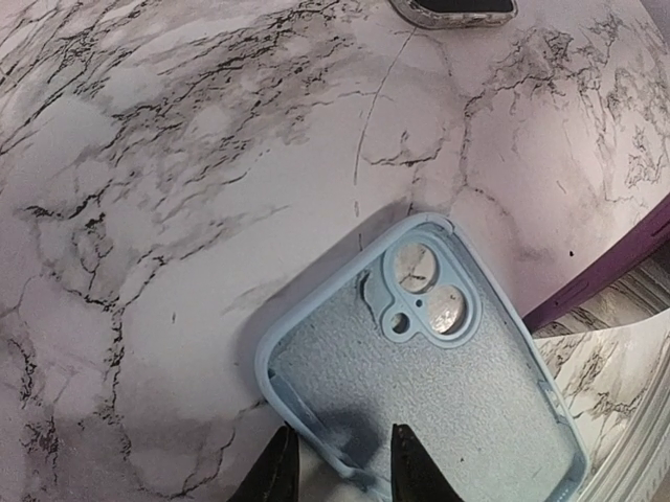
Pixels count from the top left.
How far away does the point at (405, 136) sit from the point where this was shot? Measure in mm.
The camera is 116mm from the point at (405, 136).
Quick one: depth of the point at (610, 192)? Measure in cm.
About 15.2cm from the camera.
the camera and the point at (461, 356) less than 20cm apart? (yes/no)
yes
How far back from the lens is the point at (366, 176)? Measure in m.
Depth: 0.110m.
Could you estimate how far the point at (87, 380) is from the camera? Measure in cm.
The depth is 8.0cm.
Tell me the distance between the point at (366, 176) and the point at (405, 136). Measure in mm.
That's roughly 22mm.
